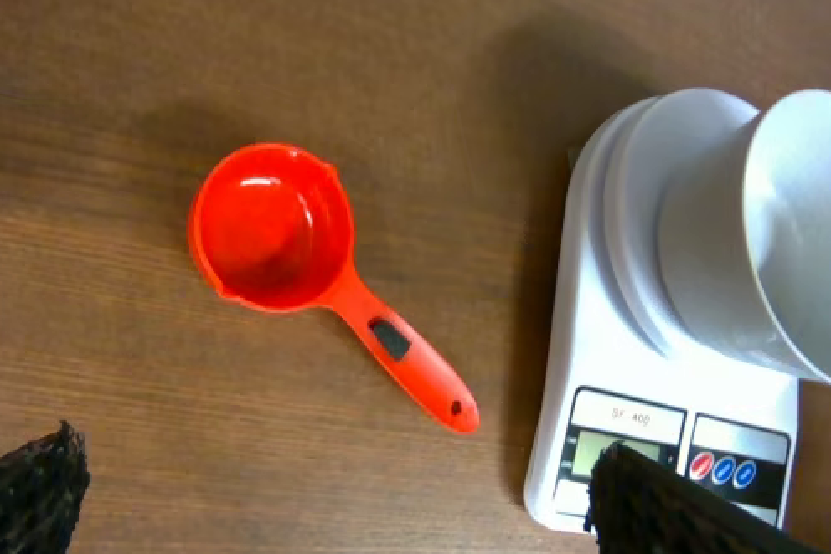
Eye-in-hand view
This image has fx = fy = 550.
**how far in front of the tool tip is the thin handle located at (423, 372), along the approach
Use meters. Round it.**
approx. 0.11 meters

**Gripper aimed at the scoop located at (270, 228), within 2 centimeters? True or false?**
false

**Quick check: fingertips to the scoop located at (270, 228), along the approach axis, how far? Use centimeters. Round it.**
approx. 13 centimeters

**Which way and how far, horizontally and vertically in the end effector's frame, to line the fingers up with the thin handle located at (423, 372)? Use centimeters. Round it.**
right: 3 centimeters, down: 6 centimeters

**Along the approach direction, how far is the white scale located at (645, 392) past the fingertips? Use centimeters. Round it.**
approx. 13 centimeters

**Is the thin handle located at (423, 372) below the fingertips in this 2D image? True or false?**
false

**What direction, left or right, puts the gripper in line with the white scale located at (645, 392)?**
right

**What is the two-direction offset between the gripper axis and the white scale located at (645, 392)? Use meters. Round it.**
right: 0.14 meters, down: 0.08 meters

